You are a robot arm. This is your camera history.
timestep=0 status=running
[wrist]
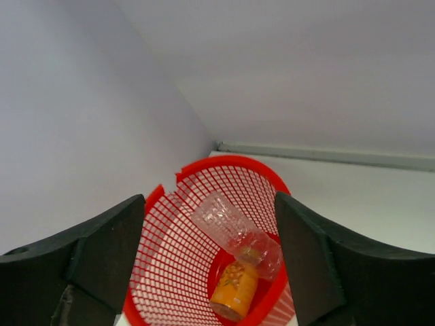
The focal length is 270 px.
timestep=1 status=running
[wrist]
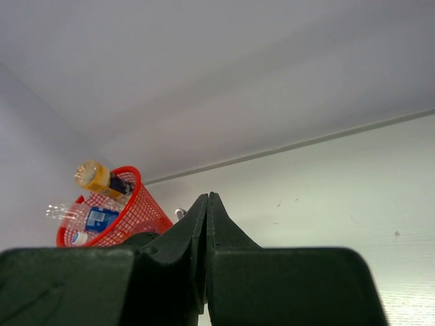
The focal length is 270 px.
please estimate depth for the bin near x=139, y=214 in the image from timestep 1 About 622mm from the camera.
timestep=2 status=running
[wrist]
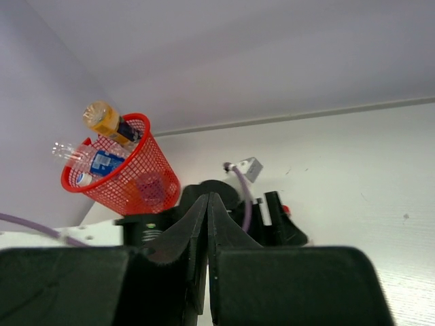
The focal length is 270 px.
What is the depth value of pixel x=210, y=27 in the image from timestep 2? The camera is 668mm from pixel x=210, y=27 in the image from timestep 2.
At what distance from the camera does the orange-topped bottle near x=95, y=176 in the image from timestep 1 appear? Somewhere near 575mm.
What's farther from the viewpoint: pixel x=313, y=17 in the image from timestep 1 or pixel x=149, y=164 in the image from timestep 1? Pixel x=149, y=164 in the image from timestep 1 is further.
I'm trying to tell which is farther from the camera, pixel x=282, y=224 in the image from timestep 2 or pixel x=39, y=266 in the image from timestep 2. Pixel x=282, y=224 in the image from timestep 2 is the farther one.
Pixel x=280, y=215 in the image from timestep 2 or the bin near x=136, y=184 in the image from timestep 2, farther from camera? It would be the bin near x=136, y=184 in the image from timestep 2.
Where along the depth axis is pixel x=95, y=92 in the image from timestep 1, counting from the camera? Depth: 821mm.
